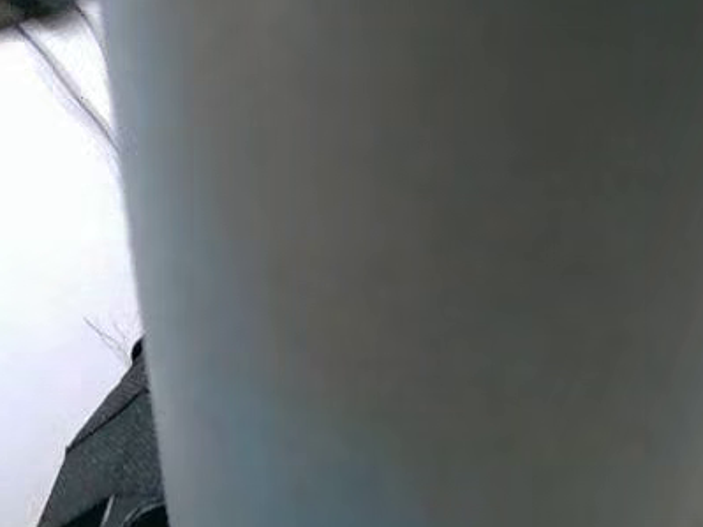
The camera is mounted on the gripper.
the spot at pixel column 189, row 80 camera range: 45 millimetres.
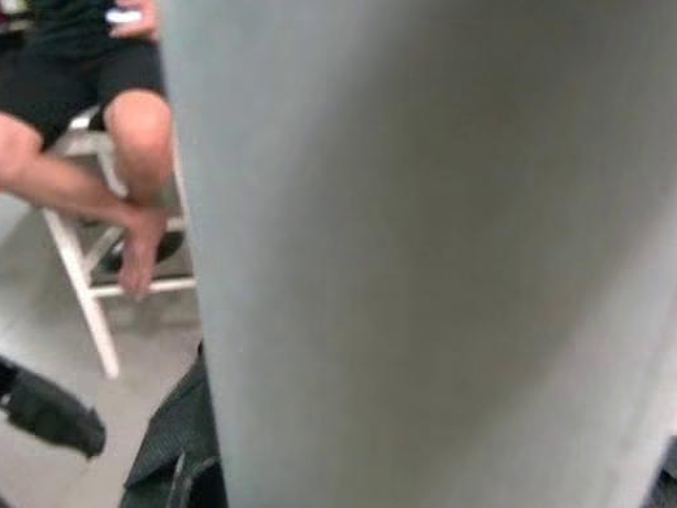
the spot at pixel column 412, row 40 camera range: 40 millimetres.
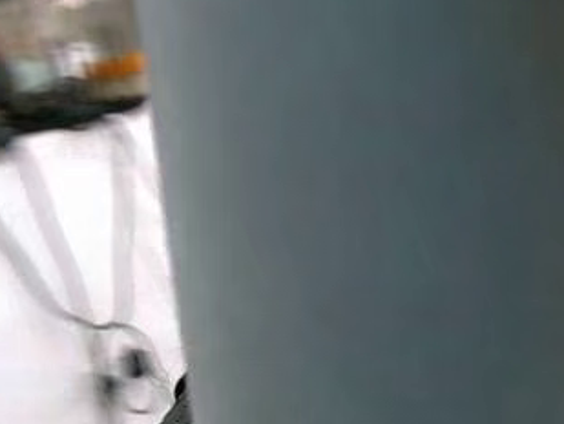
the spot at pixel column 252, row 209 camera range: 52 millimetres.
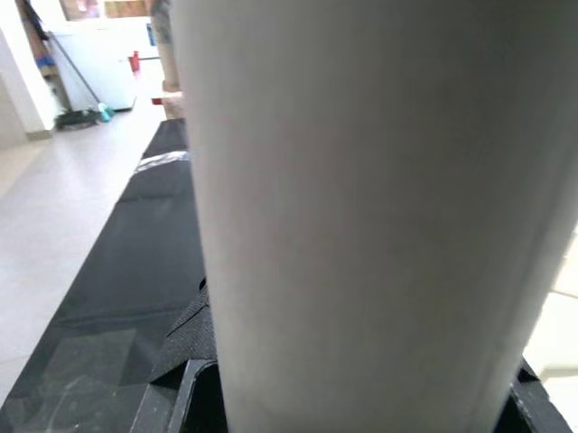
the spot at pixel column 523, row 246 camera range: 47 millimetres.
